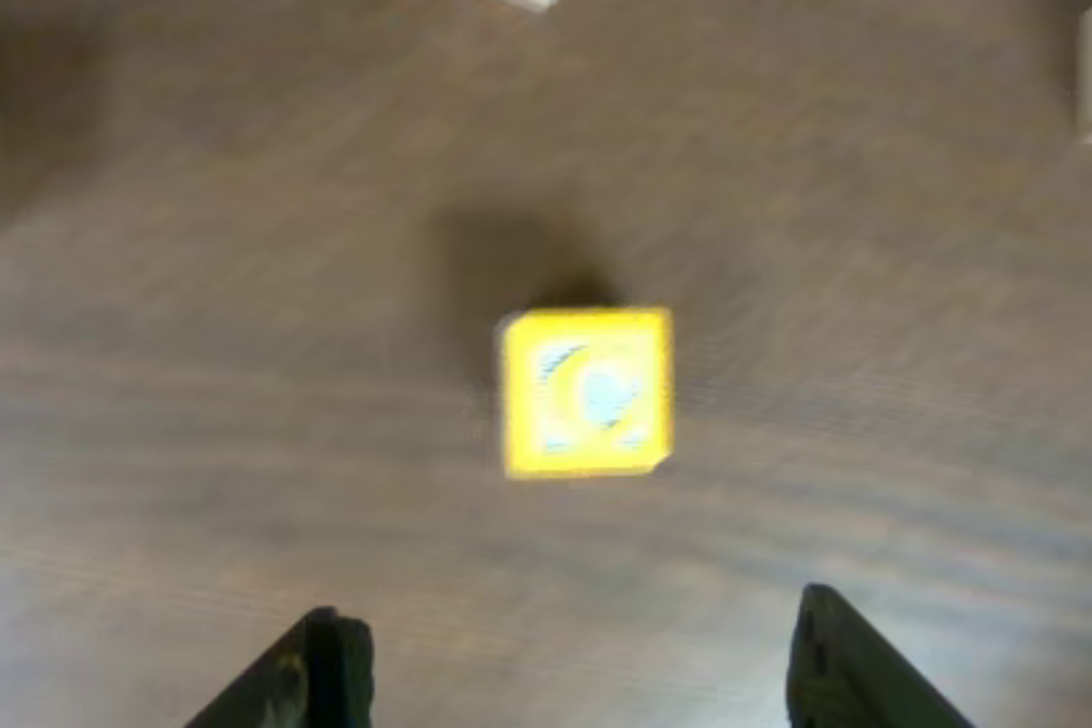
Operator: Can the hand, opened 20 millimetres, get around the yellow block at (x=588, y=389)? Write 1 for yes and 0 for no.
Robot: 0
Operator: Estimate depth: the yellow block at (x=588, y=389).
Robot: 166 millimetres
